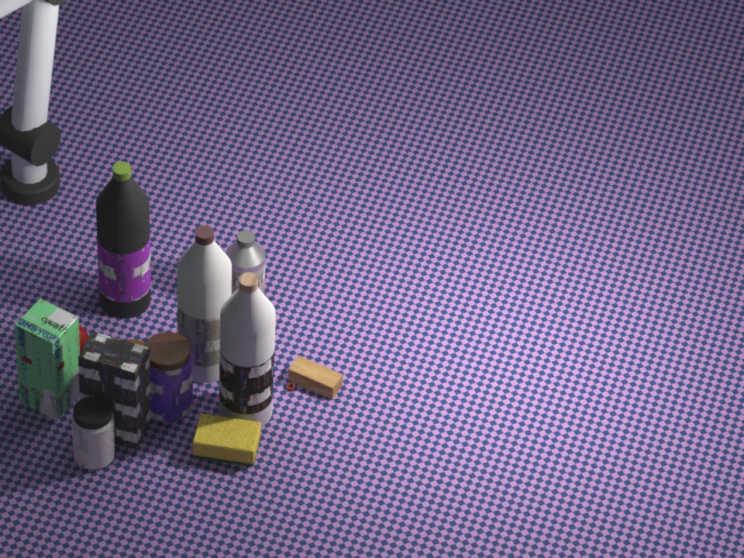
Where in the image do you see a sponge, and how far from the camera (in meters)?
(226, 439), 4.388 meters

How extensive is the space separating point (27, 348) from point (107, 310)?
279 mm

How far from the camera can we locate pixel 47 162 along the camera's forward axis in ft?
15.809

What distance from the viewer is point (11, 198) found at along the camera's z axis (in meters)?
4.786

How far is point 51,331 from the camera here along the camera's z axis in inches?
170.56

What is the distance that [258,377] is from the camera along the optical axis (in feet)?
14.325

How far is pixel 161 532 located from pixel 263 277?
53.8 cm

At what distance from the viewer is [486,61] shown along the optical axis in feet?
16.780

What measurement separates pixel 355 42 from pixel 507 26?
0.969 feet

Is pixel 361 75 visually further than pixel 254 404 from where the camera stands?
Yes

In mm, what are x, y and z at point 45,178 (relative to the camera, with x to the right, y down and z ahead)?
(-574, -176, 4790)

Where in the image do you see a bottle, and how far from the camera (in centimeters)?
[247, 353], 432.0 centimeters

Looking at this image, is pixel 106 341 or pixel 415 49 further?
pixel 415 49

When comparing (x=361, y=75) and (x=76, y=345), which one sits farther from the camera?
(x=361, y=75)

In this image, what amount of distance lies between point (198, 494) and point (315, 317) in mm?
436

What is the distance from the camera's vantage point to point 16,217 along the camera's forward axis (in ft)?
15.646

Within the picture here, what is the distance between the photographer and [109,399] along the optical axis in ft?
14.257

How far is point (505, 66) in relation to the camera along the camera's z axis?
510.8 centimetres

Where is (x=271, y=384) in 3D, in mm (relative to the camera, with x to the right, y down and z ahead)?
(-163, 171, 4415)
